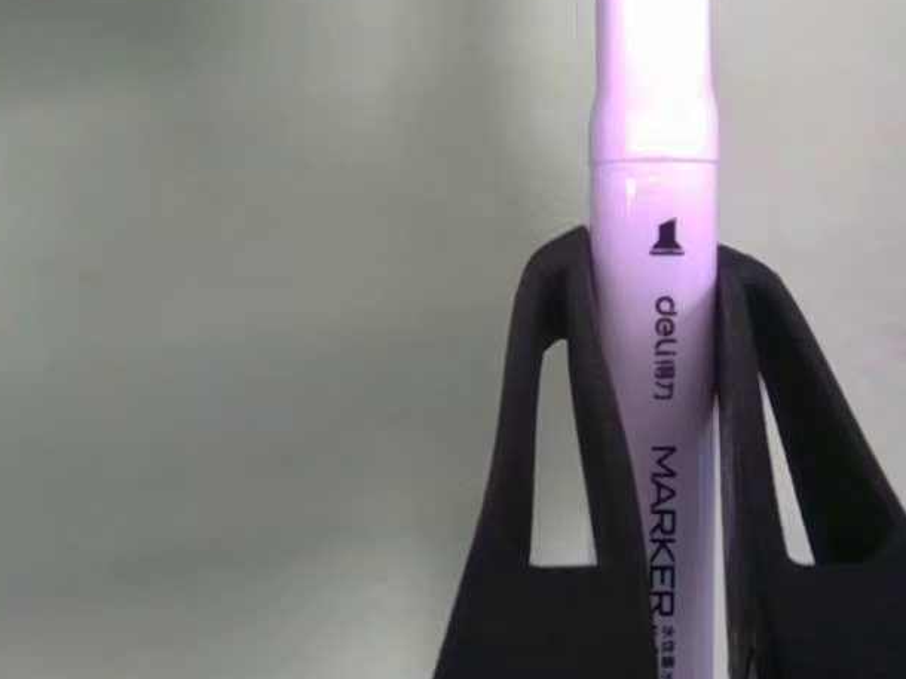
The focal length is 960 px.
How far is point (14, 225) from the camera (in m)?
0.19
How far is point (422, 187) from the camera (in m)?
0.19
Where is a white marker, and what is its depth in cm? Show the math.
Position in the image: (654, 112)
Edges: (598, 291), (713, 292)
Apparent size = sqrt((713 - 598)^2 + (292 - 291)^2) = 115 px
Actual size: about 1.5 cm
Depth = focal length * actual size / apparent size = 960 * 1.5 / 115 = 12.5 cm
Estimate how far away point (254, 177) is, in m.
0.19
